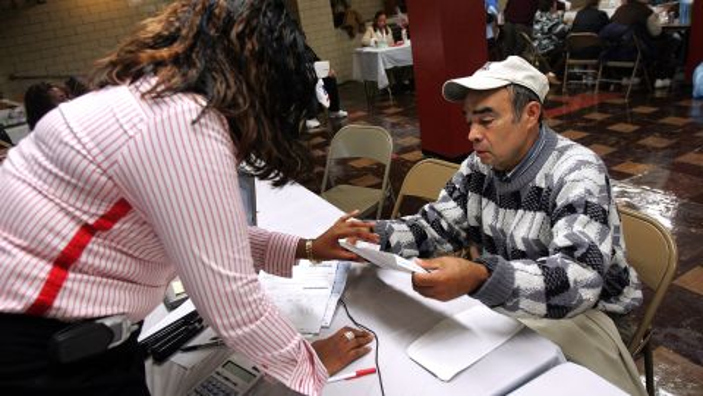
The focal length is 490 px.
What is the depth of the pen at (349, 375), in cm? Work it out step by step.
Edge pixels: (327, 380), (376, 369)
Real size across the line of sight: about 10.8 cm
Size in the image = sqrt((376 - 327)^2 + (380 - 369)^2) = 50 px
Depth = focal length * real size / size in the image = 490 * 10.8 / 50 = 105.8 cm
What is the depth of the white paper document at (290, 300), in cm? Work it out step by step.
Edge pixels: (264, 289), (330, 289)
Real size across the line of sight: about 18.2 cm
Size in the image = 330 - 264 = 66 px
Depth = focal length * real size / size in the image = 490 * 18.2 / 66 = 135.1 cm
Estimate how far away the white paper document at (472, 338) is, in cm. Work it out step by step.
Edge pixels: (407, 353), (523, 325)
Real size across the line of sight: about 26.4 cm
Size in the image = sqrt((523 - 407)^2 + (353 - 325)^2) = 119 px
Depth = focal length * real size / size in the image = 490 * 26.4 / 119 = 108.7 cm
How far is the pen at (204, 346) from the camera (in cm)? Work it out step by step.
Edge pixels: (179, 350), (222, 341)
Real size across the line of sight: about 11.2 cm
Size in the image = sqrt((222 - 179)^2 + (350 - 341)^2) = 44 px
Depth = focal length * real size / size in the image = 490 * 11.2 / 44 = 124.7 cm
